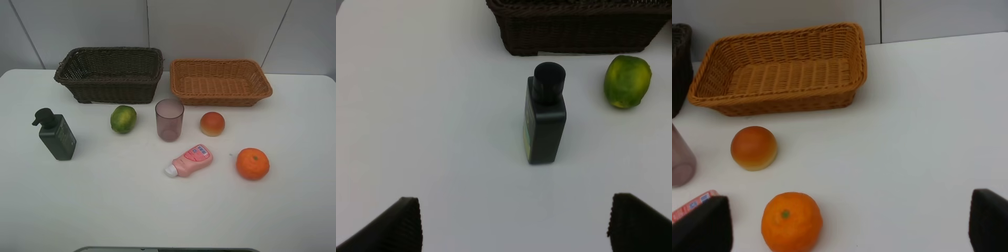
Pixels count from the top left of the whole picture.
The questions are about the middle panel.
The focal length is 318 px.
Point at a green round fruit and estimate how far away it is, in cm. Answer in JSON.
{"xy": [627, 82], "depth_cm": 43.4}
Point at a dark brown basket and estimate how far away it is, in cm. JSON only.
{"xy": [577, 26], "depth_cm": 47.4}
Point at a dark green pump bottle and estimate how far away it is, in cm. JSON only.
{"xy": [544, 117], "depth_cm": 33.4}
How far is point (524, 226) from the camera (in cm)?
36.6
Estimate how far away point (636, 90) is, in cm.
43.3
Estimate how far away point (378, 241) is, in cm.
8.8
